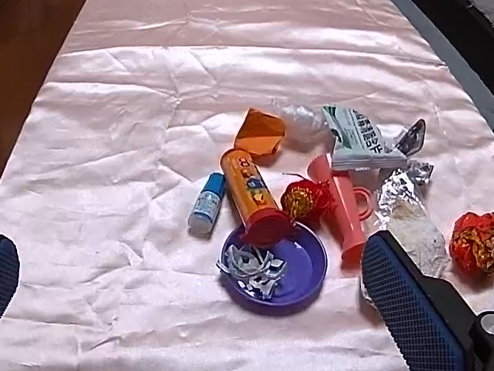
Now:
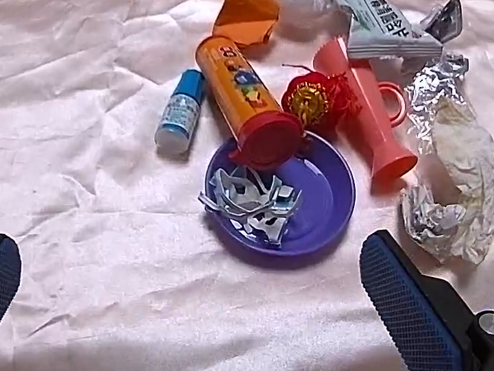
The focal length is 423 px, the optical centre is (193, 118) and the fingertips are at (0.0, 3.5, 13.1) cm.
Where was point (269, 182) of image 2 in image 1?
[265, 256]
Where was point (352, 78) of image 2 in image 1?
[333, 185]
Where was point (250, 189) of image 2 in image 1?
[252, 260]
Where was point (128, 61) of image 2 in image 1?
[169, 161]
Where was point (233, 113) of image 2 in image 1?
[243, 207]
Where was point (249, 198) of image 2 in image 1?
[251, 266]
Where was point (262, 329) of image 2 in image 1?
[254, 354]
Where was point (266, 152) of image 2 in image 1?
[264, 236]
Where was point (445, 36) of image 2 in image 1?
[411, 150]
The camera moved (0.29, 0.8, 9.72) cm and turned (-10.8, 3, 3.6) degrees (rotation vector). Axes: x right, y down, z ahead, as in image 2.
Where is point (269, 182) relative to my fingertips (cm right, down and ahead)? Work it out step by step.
In image 1: (265, 256)
Lens distortion: too large to triangulate
Estimated depth ≈ 21.6 cm
Right of the camera = (x - centre x) * depth / focal length = (269 - 193) * 21.6 / 423 = 3.9 cm
Down from the camera = (y - centre y) * depth / focal length = (182 - 118) * 21.6 / 423 = 3.3 cm
From the fingertips = (right, down, depth) - fingertips = (3.9, 3.3, 21.6) - (0.0, 3.5, 13.1) = (3.9, -0.2, 8.5) cm
Between the fingers? no
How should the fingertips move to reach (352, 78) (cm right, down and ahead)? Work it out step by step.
In image 1: (333, 185)
Lens distortion: small
Without the rotation = (333, 185) rotated by (10.8, -3, -3.6) degrees = (309, 96)
Parallax in x = 309 - 352 = -43 px
Pixels from centre = 309 - 193 = 116 px
Depth = (focal length * move right - pixels from centre * move ahead) / parallax = (423 * 0.29 - 116 * 9.72) / (-43) = (122.67 - 1127.52) / (-43) = -1004.85 / (-43) = 23.4 cm
Right of the camera ≈ 9.3 cm
Down from the camera ≈ -2.3 cm
From the fingertips = (right, down, depth) - fingertips = (9.3, -2.3, 23.4) - (0.0, 3.5, 13.1) = (9.3, -5.8, 10.3) cm
Between the fingers? no
